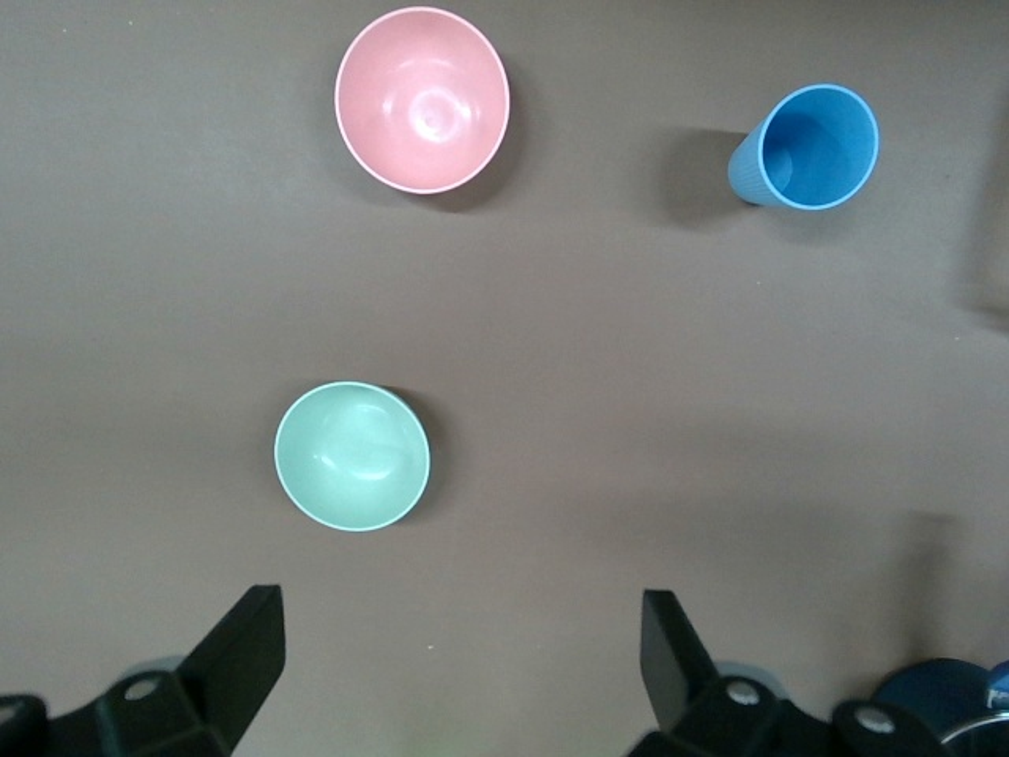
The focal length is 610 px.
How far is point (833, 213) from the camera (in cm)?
52.8
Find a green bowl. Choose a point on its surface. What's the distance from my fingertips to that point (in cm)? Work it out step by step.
Where the fingertips would meet: pixel (468, 603), depth ≈ 16.4 cm
Green bowl: pixel (352, 453), depth ≈ 57.6 cm
Ahead = object depth - fingertip depth = 57.6 - 16.4 = 41.2 cm
Right of the fingertips ≈ -13.7 cm
Down from the fingertips ≈ 0.9 cm
Straight-line distance = √(ahead² + right² + down²) = √(41.2² + (-13.7)² + 0.9²) = 43.4 cm
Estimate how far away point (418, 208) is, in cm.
53.7
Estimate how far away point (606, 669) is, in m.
0.61
